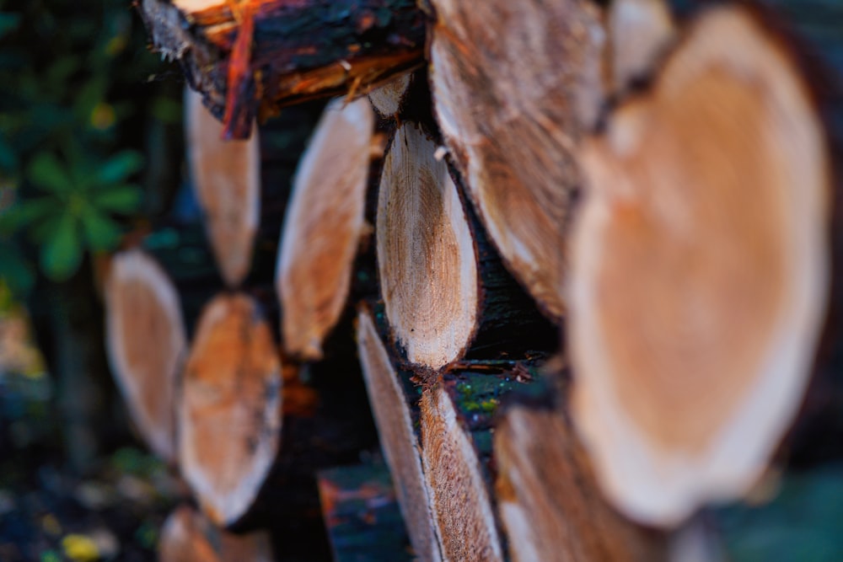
Now find how far point (678, 231) is from the blurred leaf near (61, 249). A rough figure will do.
Answer:
59 cm
the depth at the split wood piece near (699, 273)? A rough figure will do.
Answer:
41 cm
Is the distance from the camera to point (45, 224) greater than the distance to point (678, 231)? Answer yes or no.
Answer:
yes
